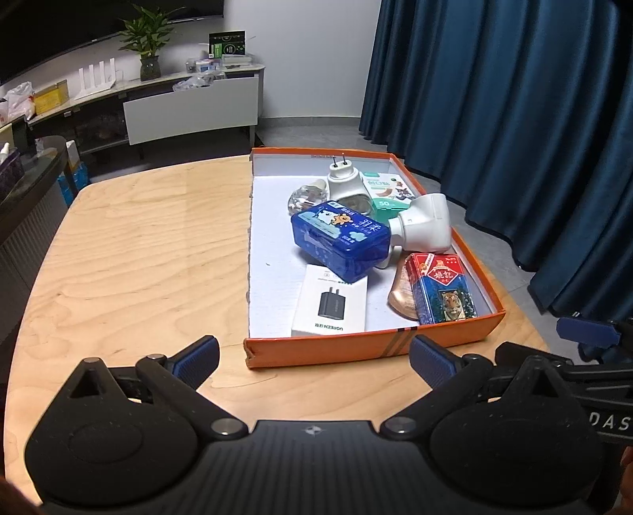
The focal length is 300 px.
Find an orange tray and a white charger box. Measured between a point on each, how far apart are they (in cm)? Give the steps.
Orange tray: pixel (336, 351), depth ≈ 22.1 cm
White charger box: pixel (330, 303), depth ≈ 24.9 cm
Difference across the image ≈ 3.4 cm
Depth difference = 24.9 − 22.1 = 2.8 cm
Straight-line distance = √(difference across the image² + depth difference²) = √(3.4² + 2.8²) = 4.4 cm
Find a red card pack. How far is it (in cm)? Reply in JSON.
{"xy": [441, 291], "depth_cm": 26.7}
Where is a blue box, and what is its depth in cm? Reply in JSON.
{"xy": [340, 241], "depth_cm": 25.8}
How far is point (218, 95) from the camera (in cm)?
106.5
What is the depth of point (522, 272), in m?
0.977
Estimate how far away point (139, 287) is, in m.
0.272
